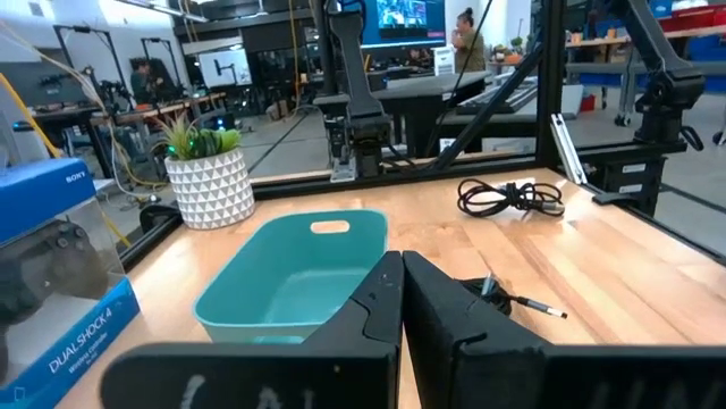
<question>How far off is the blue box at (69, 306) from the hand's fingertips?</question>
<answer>Around 0.386m to the blue box at (69, 306).</answer>
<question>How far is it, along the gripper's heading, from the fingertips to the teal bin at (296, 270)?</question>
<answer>That'd be 0.307m.</answer>
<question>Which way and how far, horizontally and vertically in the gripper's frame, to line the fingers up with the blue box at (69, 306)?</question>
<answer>Move the gripper 0.295m left and 0.151m down.</answer>
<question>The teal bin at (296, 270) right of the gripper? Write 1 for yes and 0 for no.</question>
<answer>0</answer>
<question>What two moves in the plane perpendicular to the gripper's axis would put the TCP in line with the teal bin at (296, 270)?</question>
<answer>The gripper should go 0.098m left and 0.174m down.</answer>
